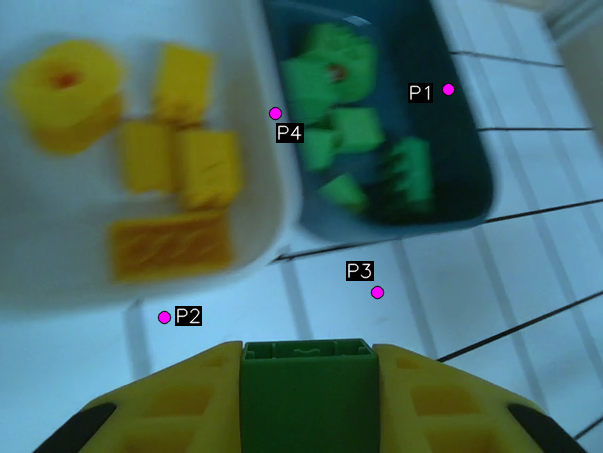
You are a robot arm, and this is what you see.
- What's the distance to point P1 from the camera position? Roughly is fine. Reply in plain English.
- The camera is 0.30m from point P1.
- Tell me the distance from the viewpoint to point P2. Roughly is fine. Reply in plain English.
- Its depth is about 0.21m.
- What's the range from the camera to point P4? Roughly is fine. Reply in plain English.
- 0.21m from the camera.
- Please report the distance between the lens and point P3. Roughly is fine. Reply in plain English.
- It's about 0.28m away.
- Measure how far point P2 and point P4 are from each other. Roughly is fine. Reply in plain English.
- About 0.13m, straight-line.
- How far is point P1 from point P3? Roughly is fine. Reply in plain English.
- About 0.17m apart.
